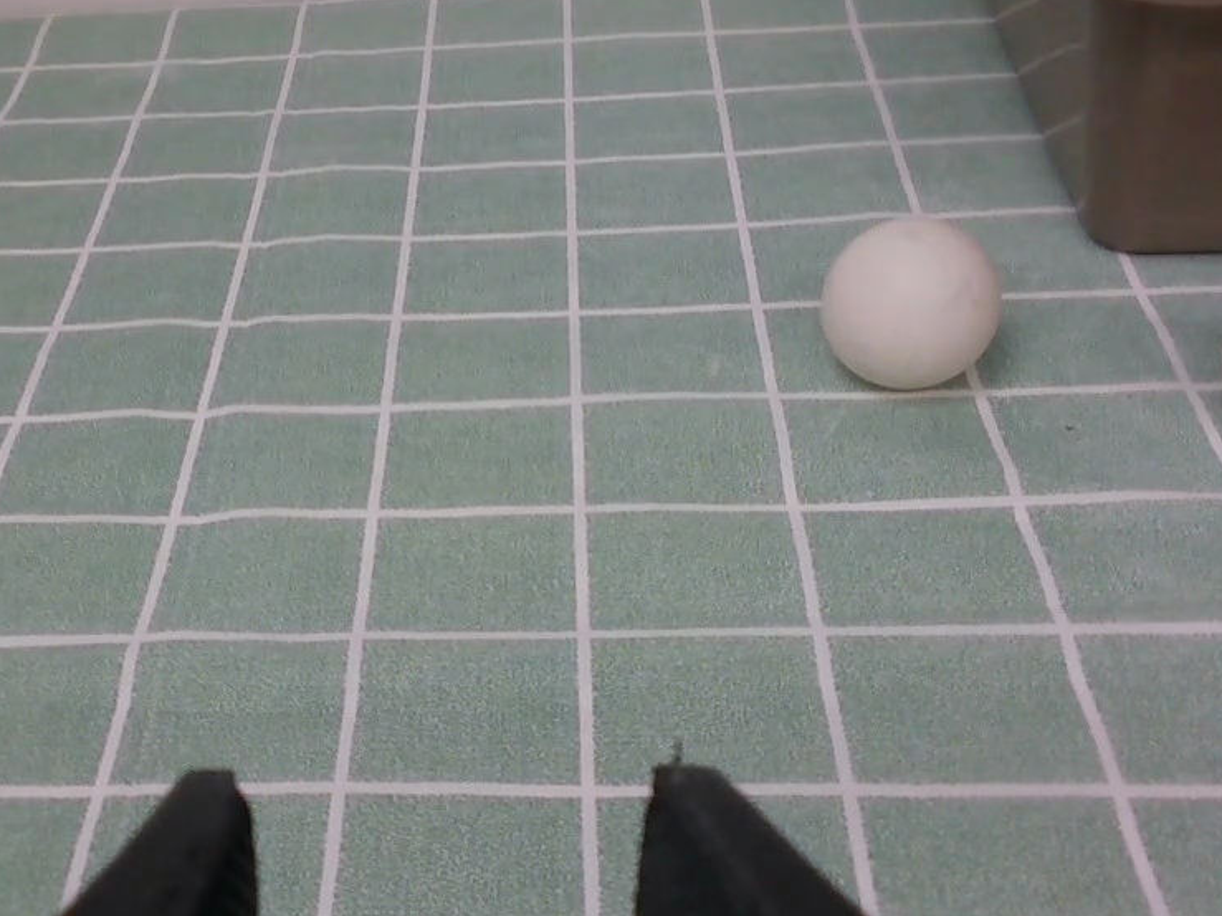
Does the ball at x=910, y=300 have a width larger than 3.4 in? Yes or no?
no

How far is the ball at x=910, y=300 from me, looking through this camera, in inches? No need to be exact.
14 in

